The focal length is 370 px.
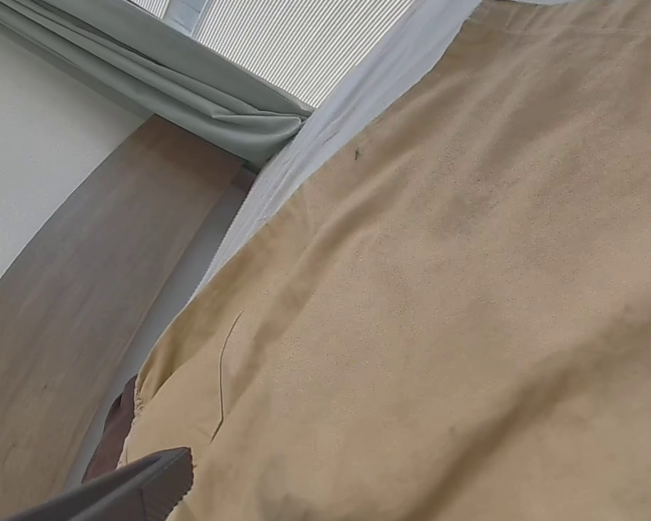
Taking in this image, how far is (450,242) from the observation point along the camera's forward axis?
120mm

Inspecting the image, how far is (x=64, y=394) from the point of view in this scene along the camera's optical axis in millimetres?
759

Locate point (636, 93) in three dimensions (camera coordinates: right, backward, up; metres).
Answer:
(0.091, -0.081, 0.051)

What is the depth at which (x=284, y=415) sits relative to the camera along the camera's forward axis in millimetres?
122

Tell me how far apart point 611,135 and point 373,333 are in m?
0.095

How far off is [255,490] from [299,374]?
4.3cm

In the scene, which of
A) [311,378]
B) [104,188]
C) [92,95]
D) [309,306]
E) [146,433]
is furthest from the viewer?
[92,95]

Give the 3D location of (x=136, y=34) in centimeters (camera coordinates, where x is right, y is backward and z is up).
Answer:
(-62.5, -103.0, 72.9)

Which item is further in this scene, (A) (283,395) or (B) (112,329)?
(B) (112,329)

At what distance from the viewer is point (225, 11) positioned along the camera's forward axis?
107.2 centimetres

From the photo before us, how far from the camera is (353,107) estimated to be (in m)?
0.519

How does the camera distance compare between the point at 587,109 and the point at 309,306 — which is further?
the point at 309,306

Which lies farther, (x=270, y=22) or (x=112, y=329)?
(x=270, y=22)

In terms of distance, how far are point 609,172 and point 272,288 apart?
0.596ft

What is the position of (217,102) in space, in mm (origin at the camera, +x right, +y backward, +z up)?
(-368, -1169, 525)

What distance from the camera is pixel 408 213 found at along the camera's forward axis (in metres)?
0.160

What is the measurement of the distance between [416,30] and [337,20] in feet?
2.242

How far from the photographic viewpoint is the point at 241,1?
3.399 feet

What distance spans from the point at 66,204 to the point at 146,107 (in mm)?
440

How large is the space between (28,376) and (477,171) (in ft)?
3.357

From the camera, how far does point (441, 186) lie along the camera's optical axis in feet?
0.498

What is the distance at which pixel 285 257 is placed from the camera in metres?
0.248

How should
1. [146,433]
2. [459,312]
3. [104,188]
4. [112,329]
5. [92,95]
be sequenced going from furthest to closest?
[92,95]
[104,188]
[112,329]
[146,433]
[459,312]
